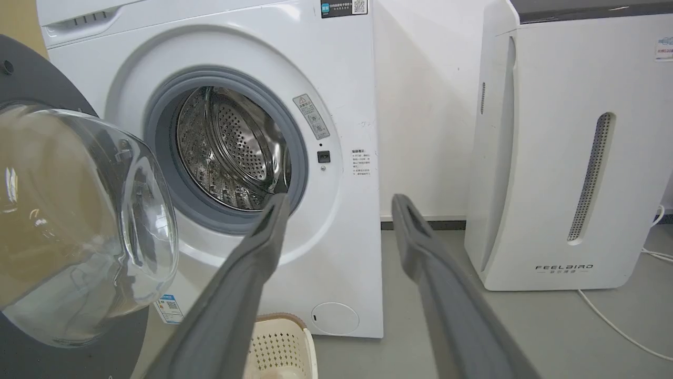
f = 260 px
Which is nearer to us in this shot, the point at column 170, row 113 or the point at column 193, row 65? the point at column 193, row 65
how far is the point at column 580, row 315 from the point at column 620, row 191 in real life 33.1 cm
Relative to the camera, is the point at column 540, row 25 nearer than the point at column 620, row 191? yes
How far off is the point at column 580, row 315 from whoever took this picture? 63.3 cm
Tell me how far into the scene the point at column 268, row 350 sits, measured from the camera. 57.4 cm
